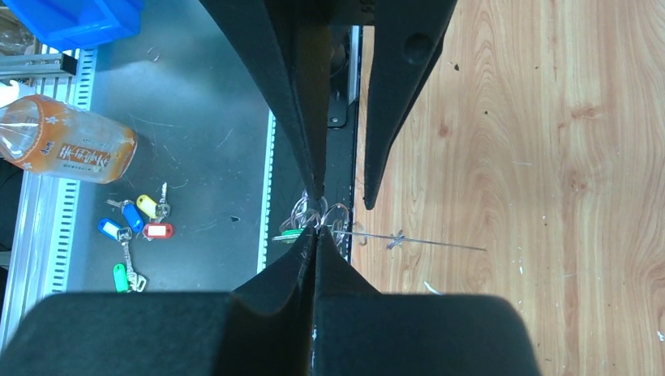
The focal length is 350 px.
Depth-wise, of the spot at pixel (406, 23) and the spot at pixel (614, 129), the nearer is the spot at pixel (406, 23).
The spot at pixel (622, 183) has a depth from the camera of 41.1 centimetres.
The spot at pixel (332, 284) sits 8.3 centimetres from the camera.
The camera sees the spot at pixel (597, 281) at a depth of 40.6 centimetres.
